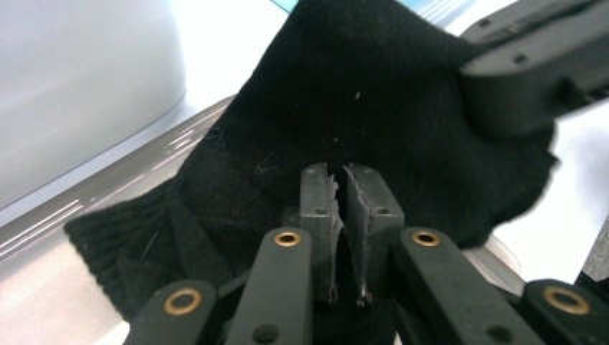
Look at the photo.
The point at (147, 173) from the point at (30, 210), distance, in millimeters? My estimate is 41 mm.
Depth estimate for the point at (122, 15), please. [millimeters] The point at (122, 15) sits about 93 mm away.
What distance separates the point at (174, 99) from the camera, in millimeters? The point at (174, 99) sits about 141 mm away.
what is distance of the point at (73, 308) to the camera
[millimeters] Roughly 102 mm from the viewpoint.
